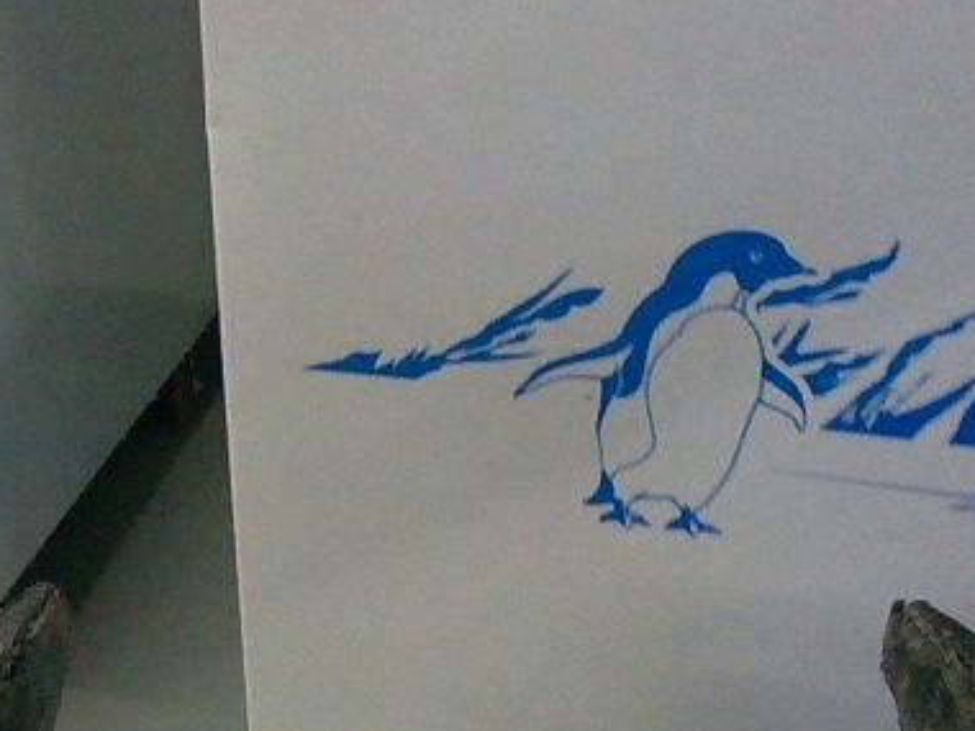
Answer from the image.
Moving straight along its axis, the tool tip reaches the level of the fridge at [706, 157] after 0.207 m.
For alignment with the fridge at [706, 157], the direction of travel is right.
